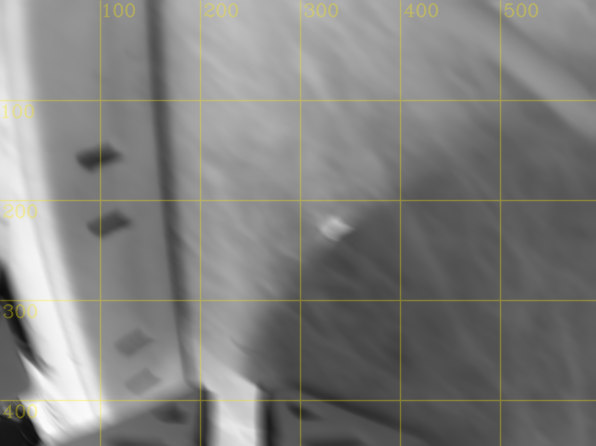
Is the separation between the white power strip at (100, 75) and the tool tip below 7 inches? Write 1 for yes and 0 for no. 1
